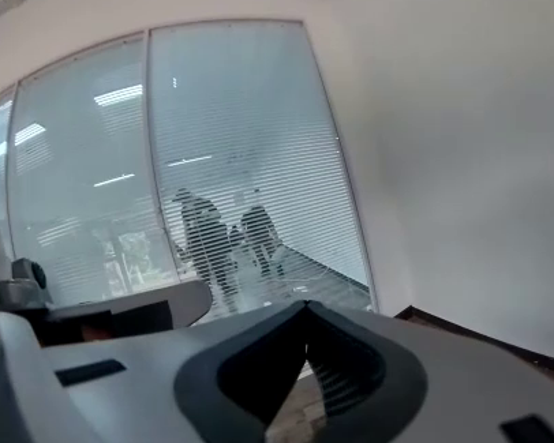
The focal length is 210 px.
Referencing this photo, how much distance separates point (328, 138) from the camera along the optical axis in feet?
3.74

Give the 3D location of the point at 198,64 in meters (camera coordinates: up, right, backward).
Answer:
(0.905, -0.496, -1.002)

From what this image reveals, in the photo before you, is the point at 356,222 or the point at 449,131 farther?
the point at 356,222

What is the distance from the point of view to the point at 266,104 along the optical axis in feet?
3.53

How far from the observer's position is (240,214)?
107.4 cm

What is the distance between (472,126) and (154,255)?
1.61m

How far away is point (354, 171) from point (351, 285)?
70.4 cm

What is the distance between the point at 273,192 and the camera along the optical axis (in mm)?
1099

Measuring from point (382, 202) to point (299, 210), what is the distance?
55.3 centimetres

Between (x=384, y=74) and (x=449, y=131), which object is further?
(x=384, y=74)

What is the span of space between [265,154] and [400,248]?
105.2cm

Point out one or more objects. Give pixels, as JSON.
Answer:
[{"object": "window", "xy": [214, 162]}]

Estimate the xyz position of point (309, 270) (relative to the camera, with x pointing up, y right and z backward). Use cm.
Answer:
(-27.8, 17.6, -114.2)

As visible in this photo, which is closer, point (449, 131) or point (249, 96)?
point (449, 131)

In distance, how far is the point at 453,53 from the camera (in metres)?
0.52

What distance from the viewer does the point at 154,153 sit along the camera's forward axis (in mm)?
986

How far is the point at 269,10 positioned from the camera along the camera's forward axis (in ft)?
3.43

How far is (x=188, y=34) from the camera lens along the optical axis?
979 mm
